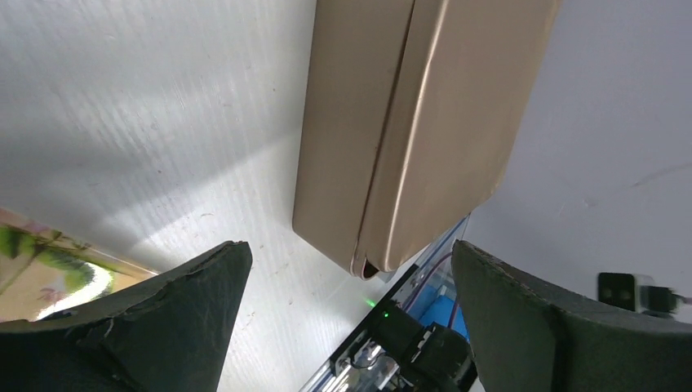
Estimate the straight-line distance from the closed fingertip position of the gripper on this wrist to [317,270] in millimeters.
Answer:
162

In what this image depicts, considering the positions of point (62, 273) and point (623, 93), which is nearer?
point (62, 273)

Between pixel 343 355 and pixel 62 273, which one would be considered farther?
pixel 343 355

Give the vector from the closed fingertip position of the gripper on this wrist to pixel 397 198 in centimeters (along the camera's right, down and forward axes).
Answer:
(2.5, -1.9, 2.7)

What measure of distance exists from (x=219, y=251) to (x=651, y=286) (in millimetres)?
383

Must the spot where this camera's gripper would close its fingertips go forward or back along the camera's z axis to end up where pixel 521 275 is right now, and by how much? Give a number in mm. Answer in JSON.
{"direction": "back", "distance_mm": 51}

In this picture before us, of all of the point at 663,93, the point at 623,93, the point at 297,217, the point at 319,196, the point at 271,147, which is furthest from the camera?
the point at 623,93

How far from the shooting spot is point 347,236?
20.7cm

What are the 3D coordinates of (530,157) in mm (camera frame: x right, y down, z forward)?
(290, -69, 569)

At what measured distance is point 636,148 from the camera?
46.0 cm

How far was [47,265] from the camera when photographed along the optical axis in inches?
4.99

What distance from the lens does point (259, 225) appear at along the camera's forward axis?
0.215 metres

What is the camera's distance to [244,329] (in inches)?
10.16

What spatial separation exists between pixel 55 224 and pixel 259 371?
0.237 metres

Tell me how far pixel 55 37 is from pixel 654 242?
2.243 ft

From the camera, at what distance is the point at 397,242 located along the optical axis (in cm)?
19.9

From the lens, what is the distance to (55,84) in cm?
10.7

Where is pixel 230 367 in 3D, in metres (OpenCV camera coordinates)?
(-0.092, 0.129, 0.270)

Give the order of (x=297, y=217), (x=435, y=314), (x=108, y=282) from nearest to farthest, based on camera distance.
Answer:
(x=108, y=282)
(x=297, y=217)
(x=435, y=314)

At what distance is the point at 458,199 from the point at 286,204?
121mm

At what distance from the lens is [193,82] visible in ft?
0.459

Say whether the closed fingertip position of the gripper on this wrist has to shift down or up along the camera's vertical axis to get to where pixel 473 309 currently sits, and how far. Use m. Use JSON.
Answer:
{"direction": "down", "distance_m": 0.018}

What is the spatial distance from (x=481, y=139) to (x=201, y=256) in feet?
0.635

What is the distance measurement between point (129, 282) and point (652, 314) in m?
0.408

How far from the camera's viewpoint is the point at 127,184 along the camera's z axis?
139 mm

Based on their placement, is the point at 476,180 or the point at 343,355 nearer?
the point at 476,180

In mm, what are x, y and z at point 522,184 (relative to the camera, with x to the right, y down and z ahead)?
(298, -26, 609)
